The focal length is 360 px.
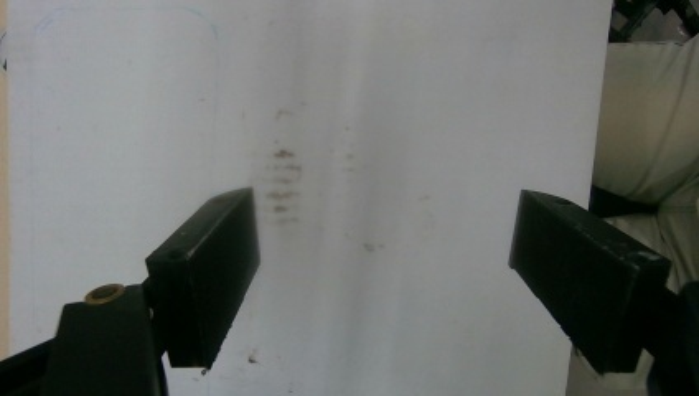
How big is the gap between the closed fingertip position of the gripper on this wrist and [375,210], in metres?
0.17

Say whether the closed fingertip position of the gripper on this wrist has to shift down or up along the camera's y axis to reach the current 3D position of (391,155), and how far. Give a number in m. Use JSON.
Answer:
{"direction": "up", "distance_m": 0.041}

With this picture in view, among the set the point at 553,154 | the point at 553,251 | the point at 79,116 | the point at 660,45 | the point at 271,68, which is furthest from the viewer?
the point at 660,45

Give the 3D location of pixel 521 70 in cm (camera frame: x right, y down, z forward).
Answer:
(12.8, -9.6, 26.5)

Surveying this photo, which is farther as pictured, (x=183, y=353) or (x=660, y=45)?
(x=660, y=45)

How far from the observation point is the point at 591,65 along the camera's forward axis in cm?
25.9

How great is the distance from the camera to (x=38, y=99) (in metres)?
0.32

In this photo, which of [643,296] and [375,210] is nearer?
[643,296]

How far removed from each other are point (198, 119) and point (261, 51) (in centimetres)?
7.7

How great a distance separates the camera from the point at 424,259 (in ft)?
0.93

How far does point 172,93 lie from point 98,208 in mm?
125

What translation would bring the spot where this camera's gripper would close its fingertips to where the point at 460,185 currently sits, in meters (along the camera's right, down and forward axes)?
(0.076, -0.017, 0.163)

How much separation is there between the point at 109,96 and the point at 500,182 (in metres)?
0.34

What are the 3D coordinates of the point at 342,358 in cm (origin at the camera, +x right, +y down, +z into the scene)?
(-0.7, 13.4, 29.8)

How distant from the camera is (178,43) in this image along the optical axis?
0.30 m

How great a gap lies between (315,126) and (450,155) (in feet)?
0.36

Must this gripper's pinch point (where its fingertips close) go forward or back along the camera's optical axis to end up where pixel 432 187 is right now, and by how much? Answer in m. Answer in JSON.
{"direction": "forward", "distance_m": 0.166}

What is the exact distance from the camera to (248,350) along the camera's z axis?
309 millimetres

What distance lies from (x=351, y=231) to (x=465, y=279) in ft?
0.32

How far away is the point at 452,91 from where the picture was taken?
273 mm

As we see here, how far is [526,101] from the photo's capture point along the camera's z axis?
0.27m

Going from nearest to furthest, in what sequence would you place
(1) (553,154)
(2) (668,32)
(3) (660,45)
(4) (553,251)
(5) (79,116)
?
1. (4) (553,251)
2. (1) (553,154)
3. (5) (79,116)
4. (3) (660,45)
5. (2) (668,32)

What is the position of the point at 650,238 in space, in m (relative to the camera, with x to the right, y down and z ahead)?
(0.335, 0.045, 0.396)

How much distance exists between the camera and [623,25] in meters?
0.81

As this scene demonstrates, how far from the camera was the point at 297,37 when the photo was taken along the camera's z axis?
0.28 meters

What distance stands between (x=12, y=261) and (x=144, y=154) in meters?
0.17

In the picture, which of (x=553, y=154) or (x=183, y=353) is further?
(x=553, y=154)
